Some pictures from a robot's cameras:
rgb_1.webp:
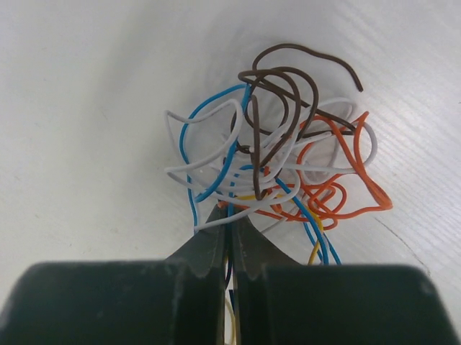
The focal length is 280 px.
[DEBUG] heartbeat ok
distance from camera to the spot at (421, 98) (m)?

About 0.119 m.

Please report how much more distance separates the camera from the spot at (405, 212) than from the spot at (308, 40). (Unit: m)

Around 0.020 m deeper.

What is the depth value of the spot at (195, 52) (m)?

Depth: 0.132 m.

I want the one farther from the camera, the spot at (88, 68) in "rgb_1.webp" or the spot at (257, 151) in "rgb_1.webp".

The spot at (88, 68) in "rgb_1.webp" is deeper.

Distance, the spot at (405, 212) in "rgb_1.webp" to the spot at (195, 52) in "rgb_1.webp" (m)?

Looks like 0.131 m.

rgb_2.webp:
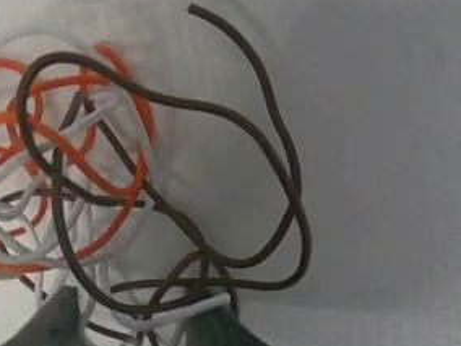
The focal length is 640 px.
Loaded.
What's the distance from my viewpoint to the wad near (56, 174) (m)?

0.130 m from the camera.

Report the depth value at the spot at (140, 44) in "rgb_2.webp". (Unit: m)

The spot at (140, 44) in "rgb_2.webp" sits about 0.135 m away.

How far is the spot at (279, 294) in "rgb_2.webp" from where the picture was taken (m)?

I'd estimate 0.144 m.

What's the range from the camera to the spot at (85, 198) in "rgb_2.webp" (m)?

The depth is 0.136 m.

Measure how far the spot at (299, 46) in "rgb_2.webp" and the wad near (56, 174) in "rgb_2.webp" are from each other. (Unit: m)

About 0.055 m apart.

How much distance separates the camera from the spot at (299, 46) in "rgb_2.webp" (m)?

The camera is 0.124 m from the spot at (299, 46) in "rgb_2.webp".

